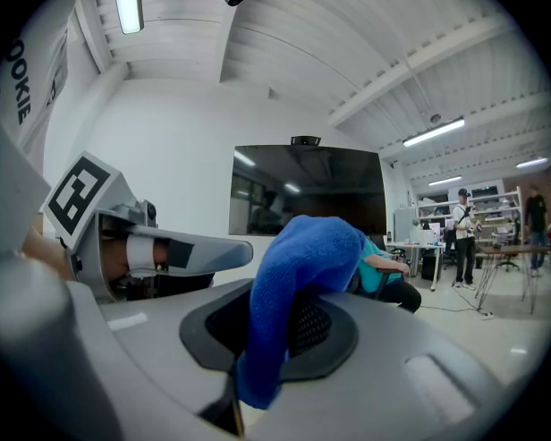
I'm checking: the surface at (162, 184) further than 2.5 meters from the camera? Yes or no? No
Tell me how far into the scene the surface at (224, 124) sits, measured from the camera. 1.27 meters
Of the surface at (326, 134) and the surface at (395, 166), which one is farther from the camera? The surface at (395, 166)
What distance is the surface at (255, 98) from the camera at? 1.40 meters
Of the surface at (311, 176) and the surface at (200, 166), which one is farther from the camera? The surface at (200, 166)
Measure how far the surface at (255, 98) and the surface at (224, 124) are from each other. 0.64 meters
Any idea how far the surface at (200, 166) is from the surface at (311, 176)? 1.07 meters
